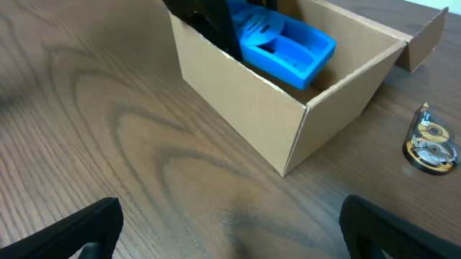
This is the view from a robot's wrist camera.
### Were the blue magnetic whiteboard duster moved across to the gripper's other side, would it appear right of the gripper in the image?
No

### Turn this photo upside down. Is the gripper then to the right or left of the blue magnetic whiteboard duster?
Right

